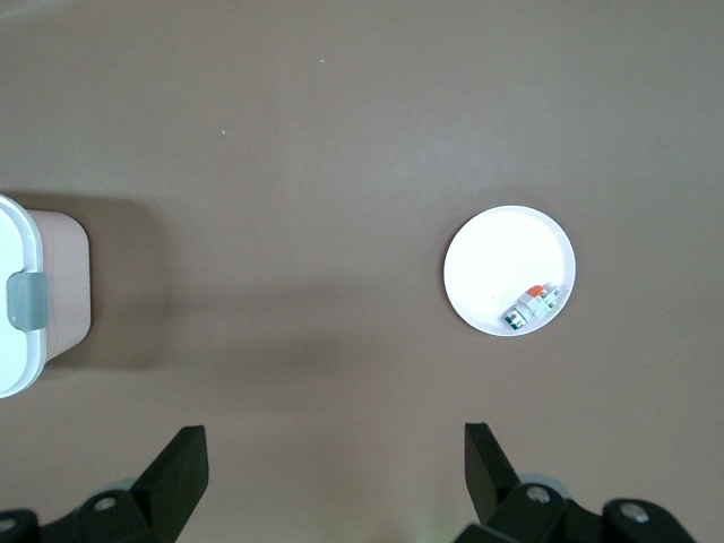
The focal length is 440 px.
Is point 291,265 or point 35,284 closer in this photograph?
point 35,284

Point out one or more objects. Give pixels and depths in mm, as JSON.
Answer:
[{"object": "box", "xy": [17, 299], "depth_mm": 474}, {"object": "white plate", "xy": [497, 255], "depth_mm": 624}]

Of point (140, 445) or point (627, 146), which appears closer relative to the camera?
point (627, 146)

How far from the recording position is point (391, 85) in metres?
0.60

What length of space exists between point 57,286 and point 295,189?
0.32 metres

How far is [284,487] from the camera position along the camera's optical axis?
0.67m

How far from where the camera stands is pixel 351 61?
59.6 centimetres

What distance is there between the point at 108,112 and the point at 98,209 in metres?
0.14

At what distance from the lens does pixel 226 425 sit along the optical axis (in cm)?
66.1

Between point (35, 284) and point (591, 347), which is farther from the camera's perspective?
point (591, 347)

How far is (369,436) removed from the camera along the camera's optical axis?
663 millimetres

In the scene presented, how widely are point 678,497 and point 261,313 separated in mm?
701

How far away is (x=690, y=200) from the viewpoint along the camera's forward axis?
61.8 centimetres

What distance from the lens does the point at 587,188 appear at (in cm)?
61.7

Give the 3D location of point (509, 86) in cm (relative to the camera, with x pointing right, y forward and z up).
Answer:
(20.0, 60.0, 25.7)

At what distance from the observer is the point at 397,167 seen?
2.013ft

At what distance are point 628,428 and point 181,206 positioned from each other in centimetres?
74.2

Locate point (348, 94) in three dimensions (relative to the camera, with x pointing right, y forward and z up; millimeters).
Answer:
(-21, 601, 246)
